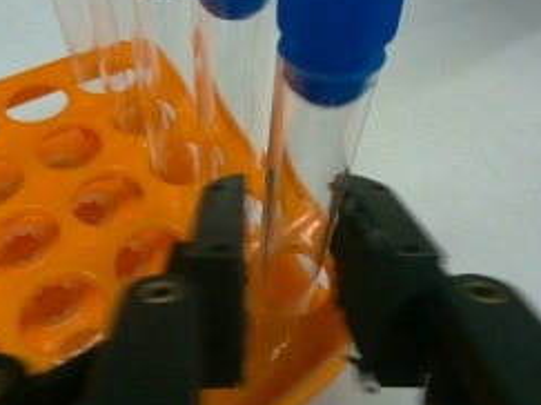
Q: Find the distance between the surface at (x=239, y=343) and the camera.
A) 4.9 in
B) 1.3 in
C) 3.2 in
D) 2.1 in
A: C
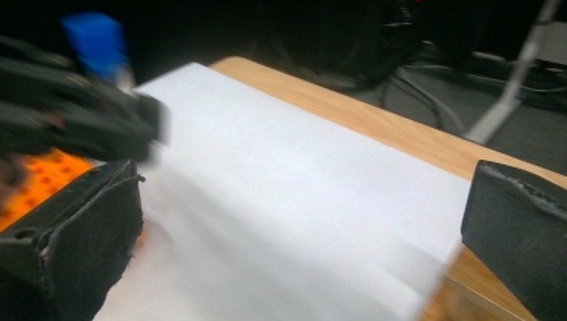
Q: Find the distance between the surface at (x=430, y=87) and the camera.
A) 150.8 in
B) 31.9 in
C) 69.3 in
D) 328.2 in
A: C
